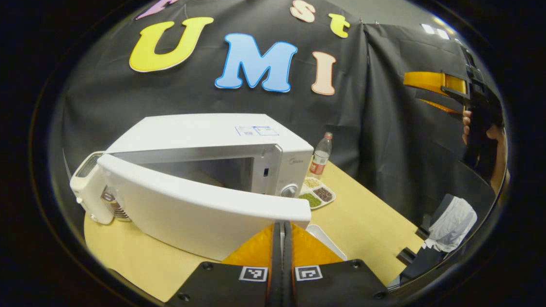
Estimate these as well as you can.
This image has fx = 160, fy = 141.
From this vantage point, how far off is pixel column 334, row 63? A rough figure will do.
About 74 cm
For this image, determine the depth of pixel column 318, row 256. A rough figure will do.
About 8 cm
Which sits further from the lens, pixel column 284, row 212 or pixel column 241, row 61?
Pixel column 241, row 61
Depth check: which is nearer the camera, pixel column 250, row 42 or pixel column 235, row 176?
Pixel column 235, row 176
depth from camera for pixel column 335, row 76
A rough figure will do.
About 78 cm
Distance between pixel column 284, row 212 and pixel column 318, row 256 please
A rough figure will do.
About 7 cm
Estimate the distance that separates pixel column 335, row 76 and pixel column 334, row 63. A rough figure will do.
About 10 cm
